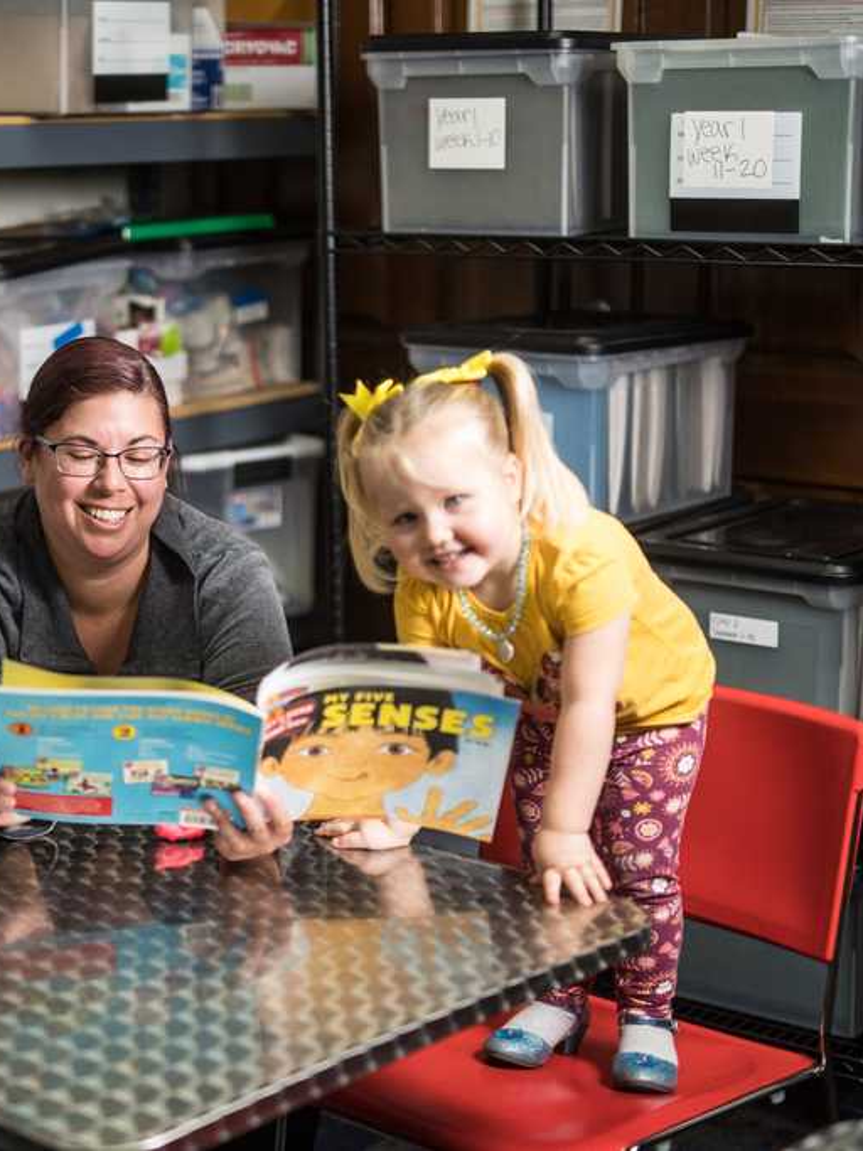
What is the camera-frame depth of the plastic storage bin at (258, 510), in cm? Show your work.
Edge pixels: (296, 434), (296, 618)
True size across the view: about 33.8 cm
Apparent size = 618 - 434 = 184 px
Focal length: about 1970 px
Depth = focal length * true size / apparent size = 1970 * 33.8 / 184 = 361.9 cm
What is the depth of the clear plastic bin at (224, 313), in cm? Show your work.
Edge pixels: (116, 331), (304, 331)
True size across the view: about 33.7 cm
Apparent size = 304 - 116 = 188 px
Depth = focal length * true size / apparent size = 1970 * 33.7 / 188 = 353.1 cm
